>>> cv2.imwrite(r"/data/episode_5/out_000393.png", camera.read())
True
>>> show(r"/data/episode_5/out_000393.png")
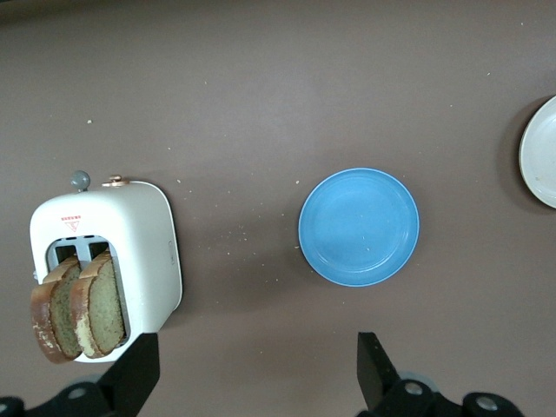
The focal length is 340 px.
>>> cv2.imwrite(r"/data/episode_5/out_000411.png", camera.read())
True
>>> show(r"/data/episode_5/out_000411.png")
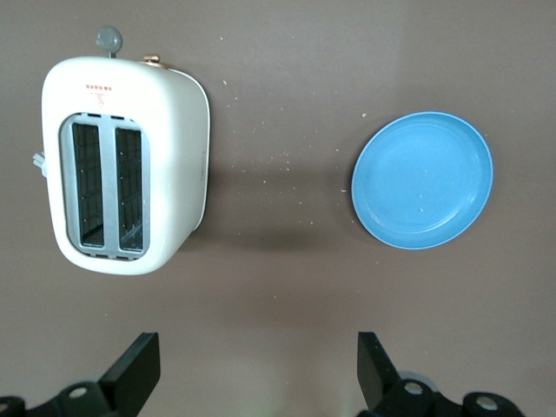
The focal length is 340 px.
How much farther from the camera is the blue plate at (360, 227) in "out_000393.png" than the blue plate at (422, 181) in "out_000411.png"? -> 0.078 m
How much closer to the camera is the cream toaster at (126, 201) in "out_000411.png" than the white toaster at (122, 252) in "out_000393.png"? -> 0.054 m
